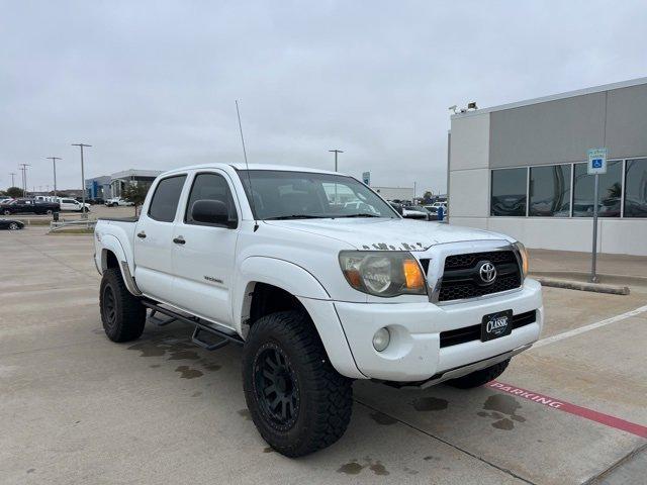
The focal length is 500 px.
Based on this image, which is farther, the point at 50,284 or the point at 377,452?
the point at 50,284

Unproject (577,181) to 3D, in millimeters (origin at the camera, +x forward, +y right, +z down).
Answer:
(13711, 6977, -1678)

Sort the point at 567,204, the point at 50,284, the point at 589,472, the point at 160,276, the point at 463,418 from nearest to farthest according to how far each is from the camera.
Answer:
the point at 589,472, the point at 463,418, the point at 160,276, the point at 50,284, the point at 567,204

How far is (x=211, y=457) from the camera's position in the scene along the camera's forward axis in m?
3.11

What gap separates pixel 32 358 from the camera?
16.7ft

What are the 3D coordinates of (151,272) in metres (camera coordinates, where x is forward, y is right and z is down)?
(4.87, -1.68, 0.29)

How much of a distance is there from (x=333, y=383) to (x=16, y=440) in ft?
7.16

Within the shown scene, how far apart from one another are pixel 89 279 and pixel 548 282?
366 inches

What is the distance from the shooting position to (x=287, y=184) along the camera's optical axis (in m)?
4.22

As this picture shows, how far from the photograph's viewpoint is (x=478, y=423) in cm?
361

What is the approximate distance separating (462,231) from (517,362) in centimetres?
225

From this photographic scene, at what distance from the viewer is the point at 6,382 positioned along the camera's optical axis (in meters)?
4.38

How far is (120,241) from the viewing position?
547cm

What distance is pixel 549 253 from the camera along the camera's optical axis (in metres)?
13.7

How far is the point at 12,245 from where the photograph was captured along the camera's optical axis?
65.9ft

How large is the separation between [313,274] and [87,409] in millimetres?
2221

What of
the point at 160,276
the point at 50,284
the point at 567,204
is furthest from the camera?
the point at 567,204

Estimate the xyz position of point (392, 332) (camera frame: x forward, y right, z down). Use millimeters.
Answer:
(2771, 384, 502)

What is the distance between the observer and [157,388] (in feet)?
14.0

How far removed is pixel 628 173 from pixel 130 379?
13.0 metres

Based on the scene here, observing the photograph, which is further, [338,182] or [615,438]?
[338,182]

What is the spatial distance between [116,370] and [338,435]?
2.69m

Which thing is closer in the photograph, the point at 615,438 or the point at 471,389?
the point at 615,438
